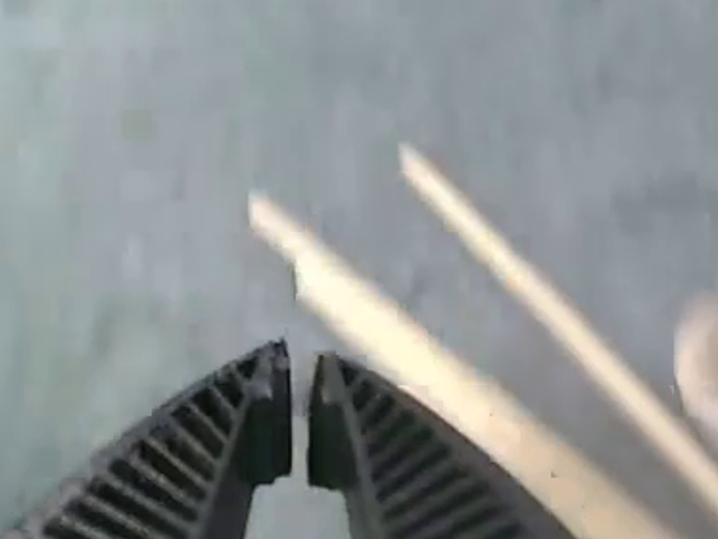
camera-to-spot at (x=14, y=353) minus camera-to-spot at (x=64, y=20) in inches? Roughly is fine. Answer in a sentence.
I'd say -3 in.

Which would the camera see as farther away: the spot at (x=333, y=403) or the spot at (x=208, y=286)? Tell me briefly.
The spot at (x=208, y=286).

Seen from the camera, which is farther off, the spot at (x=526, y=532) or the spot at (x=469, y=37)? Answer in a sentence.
It would be the spot at (x=469, y=37).

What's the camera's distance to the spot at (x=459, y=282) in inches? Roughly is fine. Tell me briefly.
Roughly 9 in from the viewpoint.

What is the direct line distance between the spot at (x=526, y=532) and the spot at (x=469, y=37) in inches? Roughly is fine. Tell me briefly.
Somewhere around 8 in.

